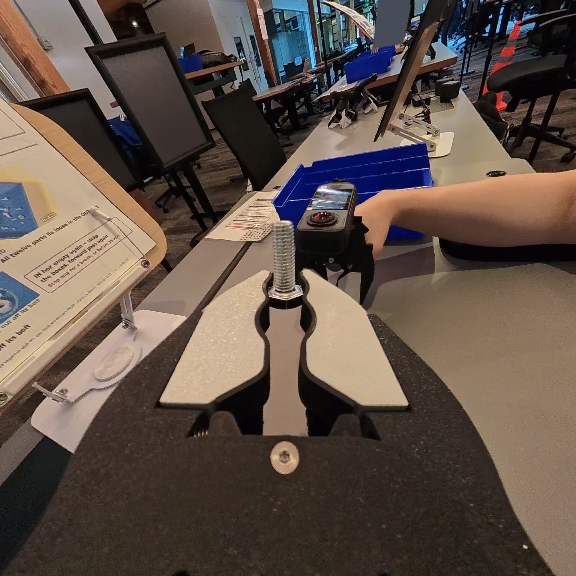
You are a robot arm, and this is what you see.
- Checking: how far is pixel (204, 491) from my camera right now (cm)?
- 4.4 cm or so.
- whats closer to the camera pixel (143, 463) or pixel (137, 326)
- It's pixel (143, 463).
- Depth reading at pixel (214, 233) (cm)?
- Somewhere near 68.3 cm.
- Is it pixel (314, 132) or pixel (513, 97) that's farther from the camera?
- Pixel (513, 97).
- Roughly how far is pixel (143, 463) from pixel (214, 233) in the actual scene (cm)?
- 68.6 cm or so.
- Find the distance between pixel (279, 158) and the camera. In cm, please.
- Depth: 140.3 cm.
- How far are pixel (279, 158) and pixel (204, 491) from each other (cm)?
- roughly 157.2 cm
